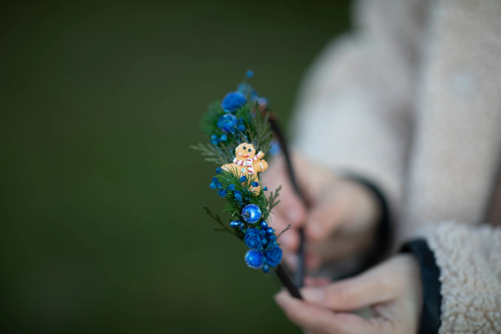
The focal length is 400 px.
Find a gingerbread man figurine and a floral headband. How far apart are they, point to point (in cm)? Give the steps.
Gingerbread man figurine: pixel (247, 164), depth ≈ 28.1 cm
Floral headband: pixel (243, 172), depth ≈ 27.8 cm
Difference across the image ≈ 0.6 cm
Depth difference = 28.1 − 27.8 = 0.3 cm
Distance = √(difference across the image² + depth difference²) = √(0.6² + 0.3²) = 0.7 cm
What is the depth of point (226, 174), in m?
0.274
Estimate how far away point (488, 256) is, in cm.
33.4
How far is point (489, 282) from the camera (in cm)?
31.6
